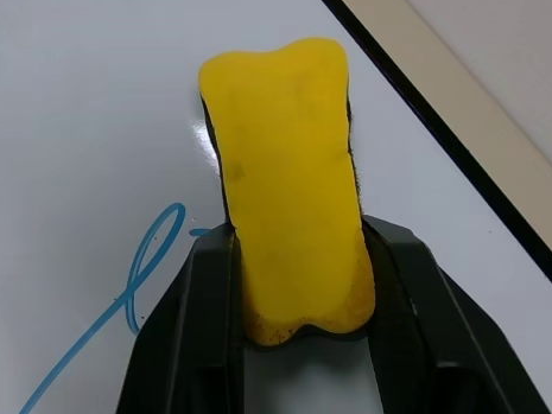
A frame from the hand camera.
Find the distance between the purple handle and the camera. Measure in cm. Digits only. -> no purple handle visible
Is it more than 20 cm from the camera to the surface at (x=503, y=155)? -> no
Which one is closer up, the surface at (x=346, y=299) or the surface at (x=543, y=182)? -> surface at (x=346, y=299)
